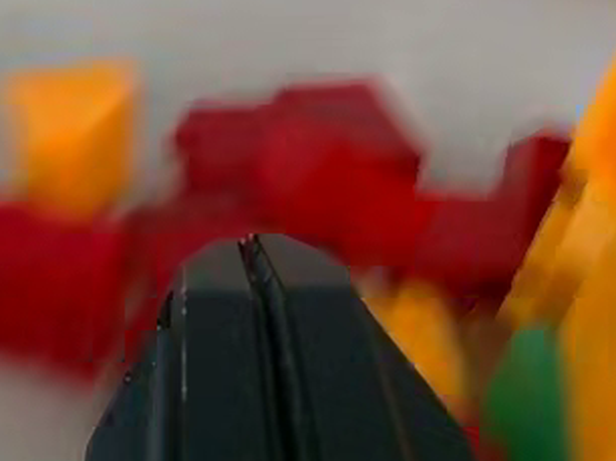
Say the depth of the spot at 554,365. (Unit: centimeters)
I'd say 14.0 cm.
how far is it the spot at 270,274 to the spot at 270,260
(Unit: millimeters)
Approximately 3 mm.
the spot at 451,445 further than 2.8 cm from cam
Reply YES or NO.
YES
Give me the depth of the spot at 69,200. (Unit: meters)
0.170 m or so.
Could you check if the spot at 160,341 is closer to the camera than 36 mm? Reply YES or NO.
NO
